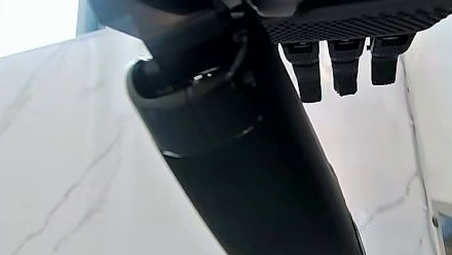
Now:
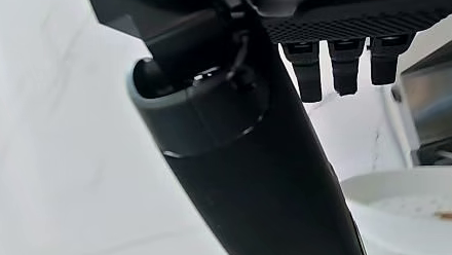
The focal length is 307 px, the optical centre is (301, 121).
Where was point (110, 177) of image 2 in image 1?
hidden
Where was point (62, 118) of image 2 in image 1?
hidden
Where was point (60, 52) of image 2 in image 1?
hidden
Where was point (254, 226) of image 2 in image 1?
on the gripper
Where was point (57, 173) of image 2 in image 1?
[189, 218]
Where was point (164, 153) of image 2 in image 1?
on the gripper
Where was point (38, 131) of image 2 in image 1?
hidden
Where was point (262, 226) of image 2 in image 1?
on the gripper
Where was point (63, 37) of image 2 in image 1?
hidden
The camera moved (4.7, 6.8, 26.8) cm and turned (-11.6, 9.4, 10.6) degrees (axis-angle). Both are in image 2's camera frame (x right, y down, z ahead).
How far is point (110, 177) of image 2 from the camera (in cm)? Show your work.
In image 1: hidden, so can't triangulate
Depth by eye ≈ 58.0 cm
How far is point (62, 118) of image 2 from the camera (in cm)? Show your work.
In image 1: hidden, so can't triangulate
Depth by eye ≈ 58.5 cm
